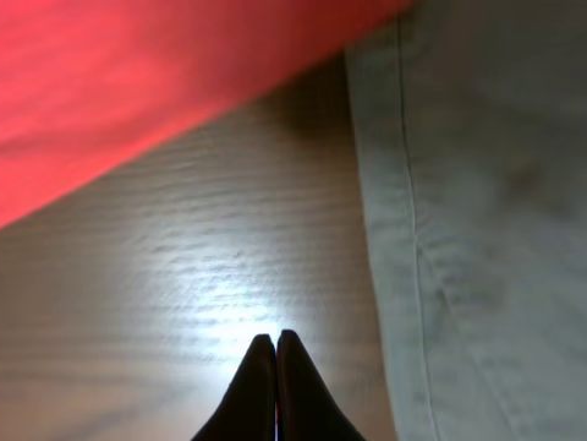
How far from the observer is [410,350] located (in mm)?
180

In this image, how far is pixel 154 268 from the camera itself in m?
0.168

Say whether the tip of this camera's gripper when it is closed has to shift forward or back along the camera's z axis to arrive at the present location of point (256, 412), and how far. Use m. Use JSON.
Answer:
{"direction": "back", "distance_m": 0.035}

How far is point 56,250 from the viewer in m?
0.165

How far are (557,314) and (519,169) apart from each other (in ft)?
0.184

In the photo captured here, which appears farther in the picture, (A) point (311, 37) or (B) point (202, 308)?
(B) point (202, 308)

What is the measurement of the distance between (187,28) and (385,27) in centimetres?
7.1

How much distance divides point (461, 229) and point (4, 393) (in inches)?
8.87

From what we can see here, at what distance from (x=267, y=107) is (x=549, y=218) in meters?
0.114

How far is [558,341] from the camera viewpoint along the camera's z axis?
0.502 feet

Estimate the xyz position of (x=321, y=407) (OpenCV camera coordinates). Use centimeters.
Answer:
(0.4, 2.8, 6.1)

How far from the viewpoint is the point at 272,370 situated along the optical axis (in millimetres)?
75

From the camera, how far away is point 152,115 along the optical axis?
150 mm

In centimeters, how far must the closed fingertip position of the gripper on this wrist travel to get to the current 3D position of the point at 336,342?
9.1

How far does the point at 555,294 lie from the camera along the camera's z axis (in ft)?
0.502

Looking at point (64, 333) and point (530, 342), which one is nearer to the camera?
point (530, 342)

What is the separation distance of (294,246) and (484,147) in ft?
0.270

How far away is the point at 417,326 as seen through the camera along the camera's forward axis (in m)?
0.176

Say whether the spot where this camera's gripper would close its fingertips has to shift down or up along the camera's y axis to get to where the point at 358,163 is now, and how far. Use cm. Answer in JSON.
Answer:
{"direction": "up", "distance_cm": 5.7}

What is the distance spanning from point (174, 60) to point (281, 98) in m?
0.042

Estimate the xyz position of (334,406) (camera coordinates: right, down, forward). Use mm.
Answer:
(6, 29, 62)

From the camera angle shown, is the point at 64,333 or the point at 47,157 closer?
the point at 47,157

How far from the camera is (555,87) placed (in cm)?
14.4

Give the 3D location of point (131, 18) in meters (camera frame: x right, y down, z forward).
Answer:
(-0.059, -0.073, 0.140)

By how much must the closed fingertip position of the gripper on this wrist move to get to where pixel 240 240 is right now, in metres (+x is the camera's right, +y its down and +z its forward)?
(-0.017, -0.026, 0.070)
